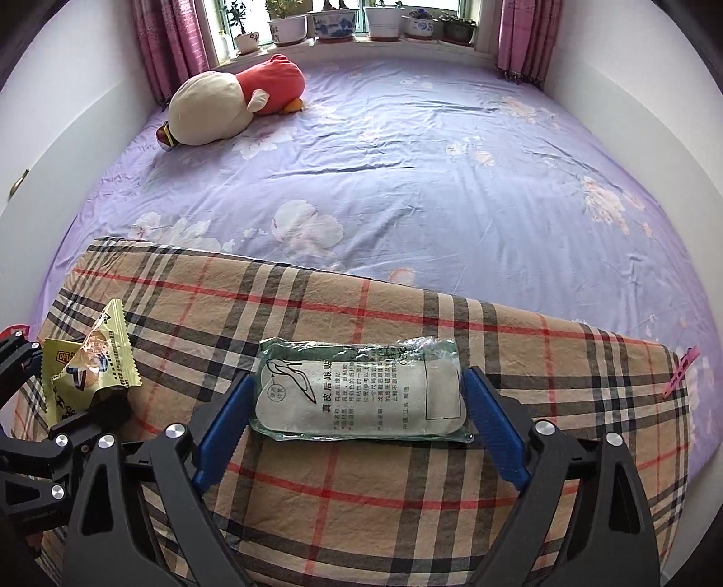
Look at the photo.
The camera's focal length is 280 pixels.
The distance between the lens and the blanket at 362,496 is 9.0 centimetres.
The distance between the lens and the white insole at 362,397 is 10.5 centimetres.
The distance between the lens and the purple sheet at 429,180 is 55.9 centimetres.
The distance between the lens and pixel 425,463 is 9.7 centimetres.
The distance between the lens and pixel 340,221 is 49.9 centimetres.
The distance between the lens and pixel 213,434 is 6.8 centimetres.
